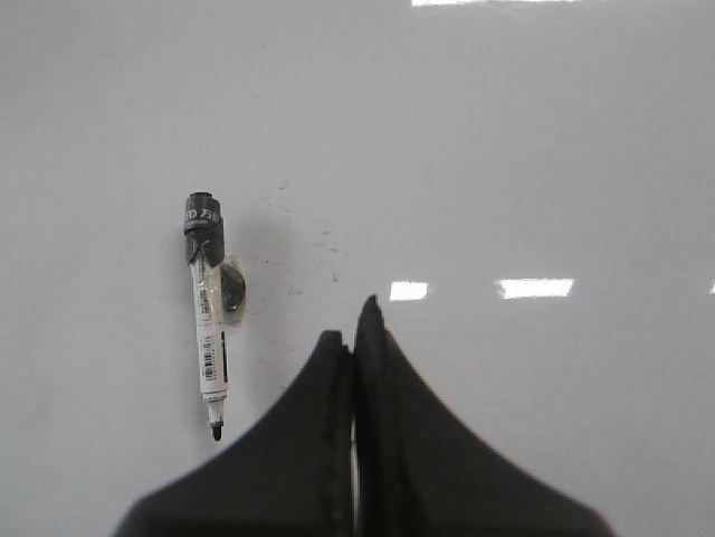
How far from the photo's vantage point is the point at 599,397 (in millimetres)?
326

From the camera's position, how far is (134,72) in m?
0.35

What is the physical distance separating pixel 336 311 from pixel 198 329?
8.1 cm

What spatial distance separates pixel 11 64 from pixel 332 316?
0.26 m

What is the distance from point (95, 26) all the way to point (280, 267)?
0.20 m

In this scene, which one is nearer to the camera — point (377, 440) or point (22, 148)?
point (377, 440)

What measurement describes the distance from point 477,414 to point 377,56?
233 mm

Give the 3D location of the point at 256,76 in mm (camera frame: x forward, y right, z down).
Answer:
(356, -66, -108)

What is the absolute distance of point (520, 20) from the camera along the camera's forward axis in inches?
14.31

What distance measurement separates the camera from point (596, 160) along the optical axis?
0.35m

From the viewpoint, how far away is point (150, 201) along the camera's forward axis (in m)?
0.34

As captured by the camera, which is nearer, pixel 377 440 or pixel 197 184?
pixel 377 440

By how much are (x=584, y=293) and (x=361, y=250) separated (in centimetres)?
13.9

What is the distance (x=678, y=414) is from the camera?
0.32m

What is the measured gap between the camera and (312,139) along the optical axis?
350 mm

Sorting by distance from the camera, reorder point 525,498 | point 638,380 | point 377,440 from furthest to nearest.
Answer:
point 638,380 > point 377,440 > point 525,498

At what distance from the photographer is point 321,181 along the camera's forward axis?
0.35 meters

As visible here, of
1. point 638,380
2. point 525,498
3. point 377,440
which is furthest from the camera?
point 638,380

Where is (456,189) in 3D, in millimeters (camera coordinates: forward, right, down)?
(346, 62, -34)

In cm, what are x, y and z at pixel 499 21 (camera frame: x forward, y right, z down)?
(36.3, 9.3, -14.6)

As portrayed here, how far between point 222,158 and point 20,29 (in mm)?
157

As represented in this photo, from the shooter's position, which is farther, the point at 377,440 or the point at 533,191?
the point at 533,191

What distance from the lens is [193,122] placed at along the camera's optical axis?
1.150ft
